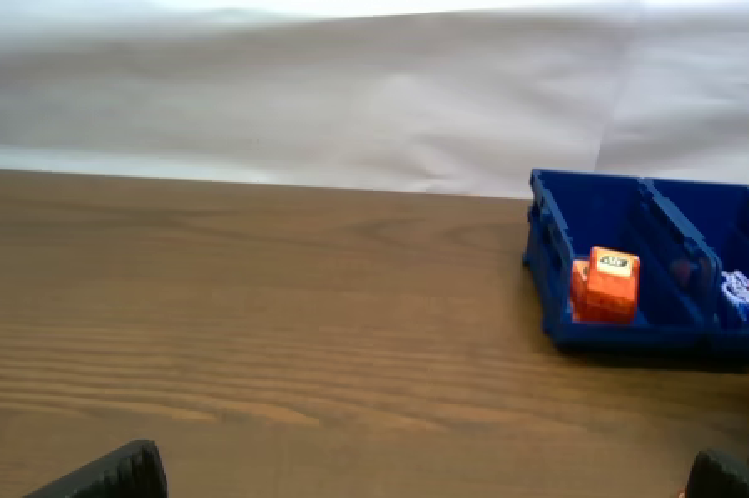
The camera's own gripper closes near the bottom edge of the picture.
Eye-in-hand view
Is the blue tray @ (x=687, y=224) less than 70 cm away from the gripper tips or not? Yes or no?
yes

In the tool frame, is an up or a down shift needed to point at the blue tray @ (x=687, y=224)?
down

